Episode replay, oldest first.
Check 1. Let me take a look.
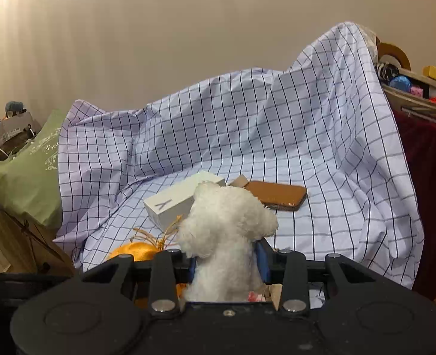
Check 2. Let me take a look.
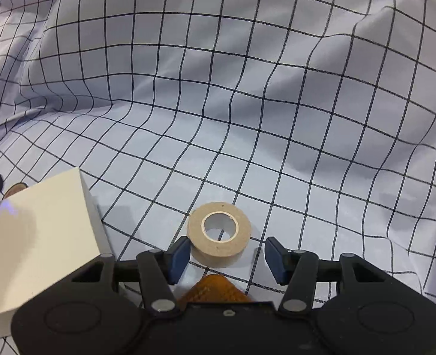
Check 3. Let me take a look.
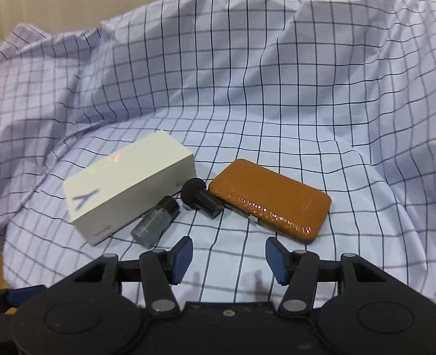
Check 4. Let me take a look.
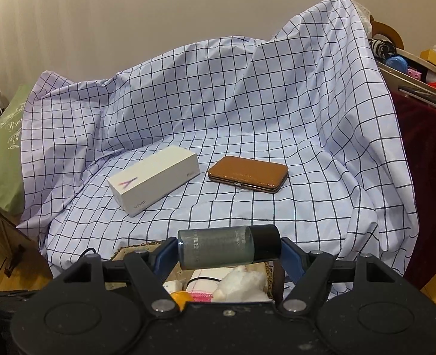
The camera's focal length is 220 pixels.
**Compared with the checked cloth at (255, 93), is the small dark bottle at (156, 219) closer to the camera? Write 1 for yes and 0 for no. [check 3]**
1

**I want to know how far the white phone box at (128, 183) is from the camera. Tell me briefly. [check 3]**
The depth is 25.8 centimeters.

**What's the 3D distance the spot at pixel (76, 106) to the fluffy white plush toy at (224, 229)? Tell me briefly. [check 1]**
It comes to 83.5 centimeters.

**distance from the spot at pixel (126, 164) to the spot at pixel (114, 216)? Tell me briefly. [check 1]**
Looks like 19.8 centimeters.

